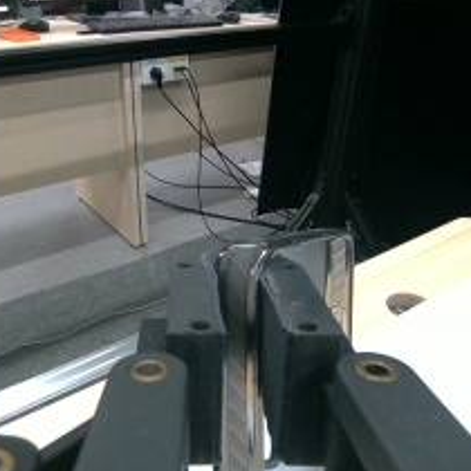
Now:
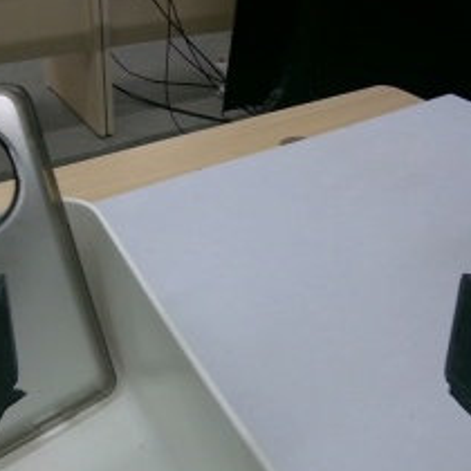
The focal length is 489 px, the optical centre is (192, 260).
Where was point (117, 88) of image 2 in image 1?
[149, 198]
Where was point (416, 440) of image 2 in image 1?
out of view
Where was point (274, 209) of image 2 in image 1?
hidden
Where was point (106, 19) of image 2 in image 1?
[140, 138]
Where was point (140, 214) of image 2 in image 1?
hidden
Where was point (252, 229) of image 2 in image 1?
hidden
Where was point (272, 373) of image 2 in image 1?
out of view
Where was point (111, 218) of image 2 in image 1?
hidden
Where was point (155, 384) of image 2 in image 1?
out of view
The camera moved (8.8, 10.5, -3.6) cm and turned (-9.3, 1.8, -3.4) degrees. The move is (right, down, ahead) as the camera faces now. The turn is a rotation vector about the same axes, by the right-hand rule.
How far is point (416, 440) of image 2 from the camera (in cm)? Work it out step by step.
In image 1: out of view, so can't triangulate
Depth ≈ 26.4 cm
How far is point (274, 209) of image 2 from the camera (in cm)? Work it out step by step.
In image 1: hidden, so can't triangulate
Depth ≈ 41.7 cm
